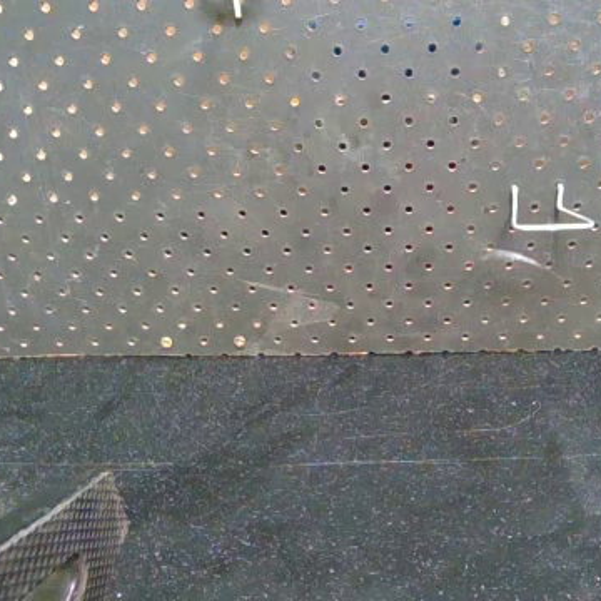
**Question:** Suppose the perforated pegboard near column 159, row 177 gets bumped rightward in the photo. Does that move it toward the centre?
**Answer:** yes

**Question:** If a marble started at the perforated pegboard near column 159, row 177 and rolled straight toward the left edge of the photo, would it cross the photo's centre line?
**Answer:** no

